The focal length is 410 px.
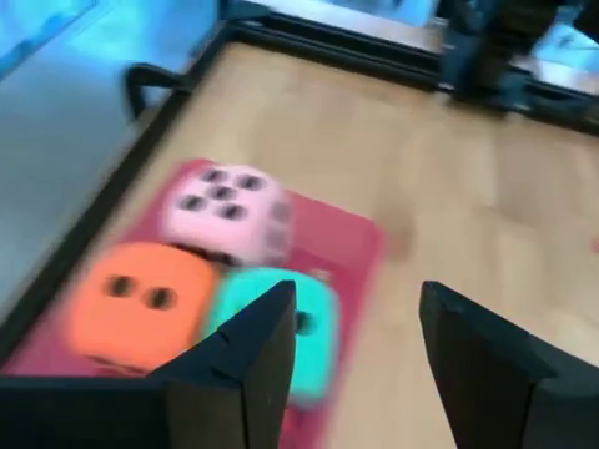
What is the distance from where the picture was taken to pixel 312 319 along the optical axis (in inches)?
10.24

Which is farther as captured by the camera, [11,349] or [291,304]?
[11,349]

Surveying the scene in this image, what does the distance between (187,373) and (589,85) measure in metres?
0.73

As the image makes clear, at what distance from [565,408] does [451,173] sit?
45.8 cm

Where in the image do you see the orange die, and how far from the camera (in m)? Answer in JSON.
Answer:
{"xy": [137, 299], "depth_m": 0.255}

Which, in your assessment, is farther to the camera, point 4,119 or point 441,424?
point 4,119

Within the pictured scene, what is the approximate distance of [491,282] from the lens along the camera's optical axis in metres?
0.39

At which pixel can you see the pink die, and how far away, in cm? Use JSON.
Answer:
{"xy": [228, 206], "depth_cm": 29.7}

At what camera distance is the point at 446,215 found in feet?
1.43

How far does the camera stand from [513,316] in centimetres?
37.3

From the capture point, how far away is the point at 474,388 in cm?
7.4

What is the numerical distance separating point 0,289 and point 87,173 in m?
0.48

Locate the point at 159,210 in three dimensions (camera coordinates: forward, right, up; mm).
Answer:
(396, -135, 14)

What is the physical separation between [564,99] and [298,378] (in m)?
0.56

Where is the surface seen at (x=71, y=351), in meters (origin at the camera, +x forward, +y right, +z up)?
(0.311, -0.173, -0.096)

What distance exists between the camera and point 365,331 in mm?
348

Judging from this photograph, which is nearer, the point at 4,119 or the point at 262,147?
the point at 262,147

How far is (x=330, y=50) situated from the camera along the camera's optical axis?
566mm

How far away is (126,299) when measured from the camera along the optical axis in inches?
10.04
